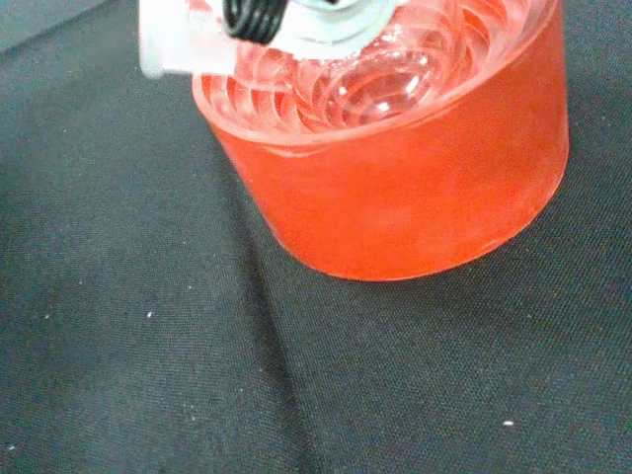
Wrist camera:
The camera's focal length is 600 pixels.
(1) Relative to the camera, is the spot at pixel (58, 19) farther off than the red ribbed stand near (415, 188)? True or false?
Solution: True.
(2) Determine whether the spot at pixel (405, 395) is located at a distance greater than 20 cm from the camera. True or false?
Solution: False.
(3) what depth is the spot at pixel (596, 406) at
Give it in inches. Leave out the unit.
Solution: 4.8
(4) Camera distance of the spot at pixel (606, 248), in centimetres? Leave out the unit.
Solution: 14.5
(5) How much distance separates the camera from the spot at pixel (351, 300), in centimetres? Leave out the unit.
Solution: 16.0
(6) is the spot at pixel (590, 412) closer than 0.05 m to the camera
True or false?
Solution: False.
